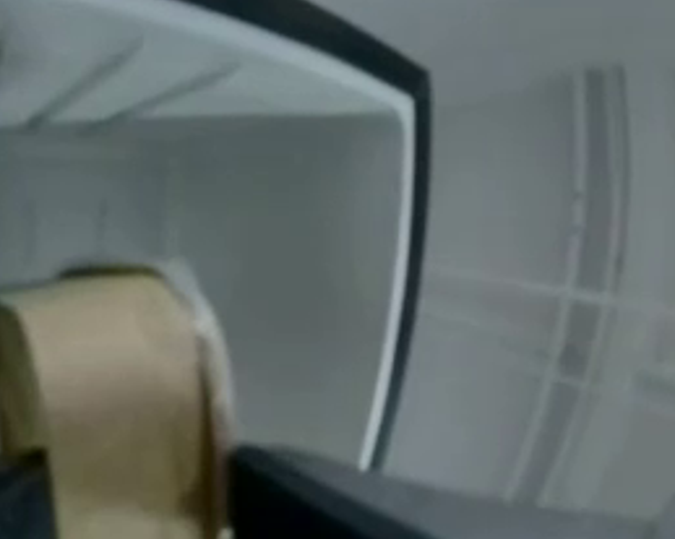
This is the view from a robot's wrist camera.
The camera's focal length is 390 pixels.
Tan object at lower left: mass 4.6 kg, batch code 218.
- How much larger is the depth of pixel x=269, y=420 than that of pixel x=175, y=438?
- 18.2 centimetres, approximately.
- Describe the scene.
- A close view shows a pale, hollow compartment with a dark outer edge and a tan, smooth-surfaced object at the lower left. Dark shapes, probably parts of the gripper, poke in along the bottom. To the right is a grey-white surface crossed by lighter lines and a darker band.
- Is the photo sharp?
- No, the photo is blurry and lacks fine detail.
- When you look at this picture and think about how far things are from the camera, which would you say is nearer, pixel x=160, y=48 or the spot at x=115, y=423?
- The spot at x=115, y=423 is nearer the lens.
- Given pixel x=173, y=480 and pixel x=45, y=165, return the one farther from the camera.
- The farther one is pixel x=45, y=165.
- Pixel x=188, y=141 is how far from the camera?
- 28.3 centimetres or so.
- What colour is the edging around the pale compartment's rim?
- The edging is black or very dark, next to a white inner rim.
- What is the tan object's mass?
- The tan object's mass is 4.6 kg.
